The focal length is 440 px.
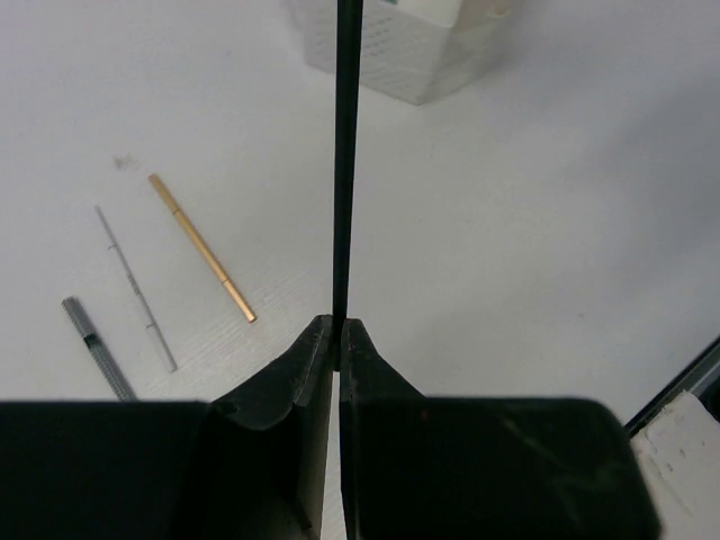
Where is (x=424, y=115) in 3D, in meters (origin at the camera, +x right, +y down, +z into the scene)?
(0.065, -0.152, 0.412)

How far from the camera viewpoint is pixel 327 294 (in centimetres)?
36.9

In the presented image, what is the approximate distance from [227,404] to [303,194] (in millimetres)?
323

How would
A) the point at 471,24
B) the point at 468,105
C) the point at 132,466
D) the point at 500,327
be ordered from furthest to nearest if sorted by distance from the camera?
the point at 468,105
the point at 500,327
the point at 471,24
the point at 132,466

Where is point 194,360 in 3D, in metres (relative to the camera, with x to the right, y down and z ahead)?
(-0.128, 0.066, 0.347)

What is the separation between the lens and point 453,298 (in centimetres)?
37.8

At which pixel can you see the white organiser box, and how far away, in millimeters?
(419, 56), 353 millimeters

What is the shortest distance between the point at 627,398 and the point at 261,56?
1.471 ft

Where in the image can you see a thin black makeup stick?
(345, 158)

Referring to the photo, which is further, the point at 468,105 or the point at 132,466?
the point at 468,105

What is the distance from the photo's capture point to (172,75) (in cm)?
39.5

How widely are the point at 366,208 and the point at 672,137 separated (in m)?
0.32

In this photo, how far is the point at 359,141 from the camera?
15.73 inches

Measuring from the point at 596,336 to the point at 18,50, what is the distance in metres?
0.57

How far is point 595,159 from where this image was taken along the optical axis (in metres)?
0.42

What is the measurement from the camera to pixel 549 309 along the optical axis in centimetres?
38.4

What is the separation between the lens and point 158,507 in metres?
0.03

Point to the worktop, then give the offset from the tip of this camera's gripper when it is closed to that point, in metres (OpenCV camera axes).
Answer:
(540, 225), offset (0.174, -0.064, 0.250)

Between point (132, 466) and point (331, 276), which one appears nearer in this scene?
point (132, 466)

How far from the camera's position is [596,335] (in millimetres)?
384
